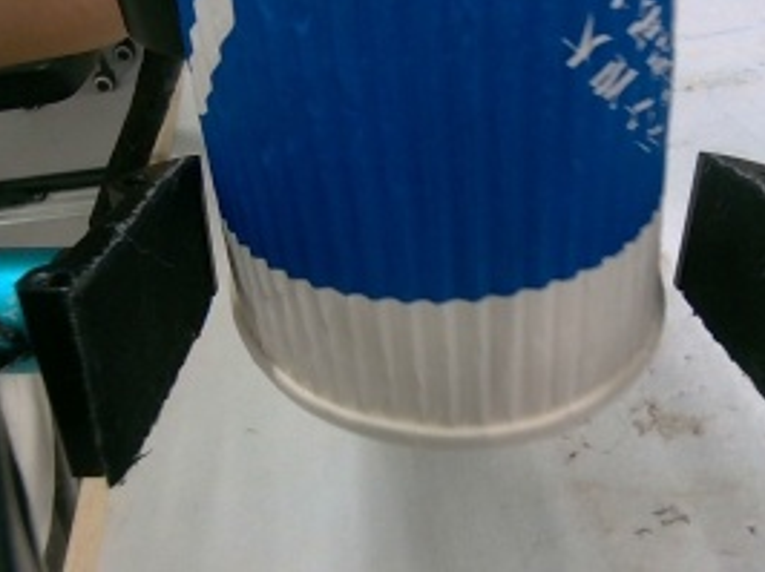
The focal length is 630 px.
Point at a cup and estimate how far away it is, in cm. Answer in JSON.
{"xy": [429, 18], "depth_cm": 6.7}
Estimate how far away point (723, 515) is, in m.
0.173
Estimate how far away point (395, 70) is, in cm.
7.0
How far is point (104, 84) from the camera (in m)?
1.888
